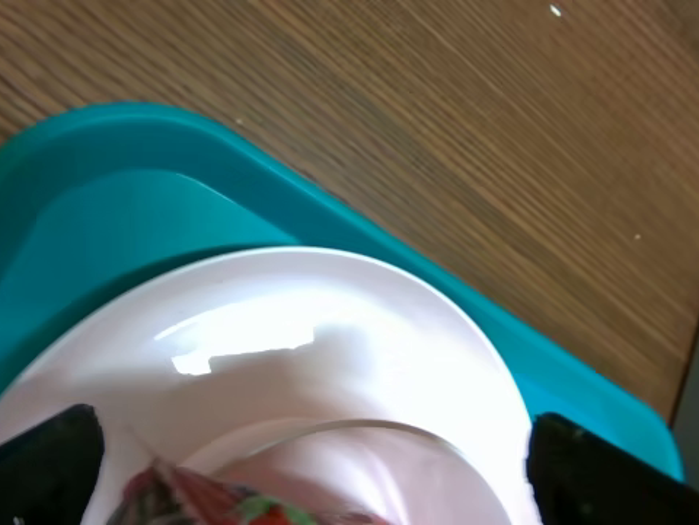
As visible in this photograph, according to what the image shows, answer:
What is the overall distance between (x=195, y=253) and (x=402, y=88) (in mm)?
103

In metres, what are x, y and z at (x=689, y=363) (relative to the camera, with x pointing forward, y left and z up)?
(0.263, -0.181, -0.054)

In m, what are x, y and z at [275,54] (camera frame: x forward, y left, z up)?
(0.163, 0.026, 0.072)

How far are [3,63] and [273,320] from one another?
0.105m

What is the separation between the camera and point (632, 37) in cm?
25.0

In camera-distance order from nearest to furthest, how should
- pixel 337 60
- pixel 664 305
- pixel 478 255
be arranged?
pixel 337 60, pixel 478 255, pixel 664 305

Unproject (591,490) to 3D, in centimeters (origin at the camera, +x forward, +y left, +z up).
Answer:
(7.7, -3.8, -3.6)

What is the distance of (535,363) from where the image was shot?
0.196 meters

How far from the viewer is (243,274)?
0.131m

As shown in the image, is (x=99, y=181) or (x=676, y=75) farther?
(x=676, y=75)

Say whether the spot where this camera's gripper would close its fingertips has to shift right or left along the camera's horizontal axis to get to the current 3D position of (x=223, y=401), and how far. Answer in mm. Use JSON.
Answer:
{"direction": "left", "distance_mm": 30}

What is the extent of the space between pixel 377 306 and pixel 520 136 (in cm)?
11.3

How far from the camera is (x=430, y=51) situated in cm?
19.3

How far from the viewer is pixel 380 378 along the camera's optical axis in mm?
158

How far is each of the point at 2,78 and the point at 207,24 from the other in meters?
0.063

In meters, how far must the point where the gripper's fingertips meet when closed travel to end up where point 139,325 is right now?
0.056

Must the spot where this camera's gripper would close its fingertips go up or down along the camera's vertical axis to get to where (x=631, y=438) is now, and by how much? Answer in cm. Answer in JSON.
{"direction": "down", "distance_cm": 4.6}

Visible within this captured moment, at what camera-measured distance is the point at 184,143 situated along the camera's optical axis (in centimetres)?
13.4

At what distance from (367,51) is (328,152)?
0.143 feet

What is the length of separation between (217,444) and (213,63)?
0.120 metres

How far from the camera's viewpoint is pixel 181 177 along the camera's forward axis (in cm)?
14.2

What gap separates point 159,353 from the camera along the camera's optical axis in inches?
4.91

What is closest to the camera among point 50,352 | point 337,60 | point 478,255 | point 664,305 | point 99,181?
point 50,352

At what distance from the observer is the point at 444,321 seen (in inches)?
6.21

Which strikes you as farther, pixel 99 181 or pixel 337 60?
pixel 337 60

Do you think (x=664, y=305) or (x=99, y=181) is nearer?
(x=99, y=181)

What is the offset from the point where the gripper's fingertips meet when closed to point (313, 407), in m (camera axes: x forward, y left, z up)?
(0.057, 0.004, -0.013)
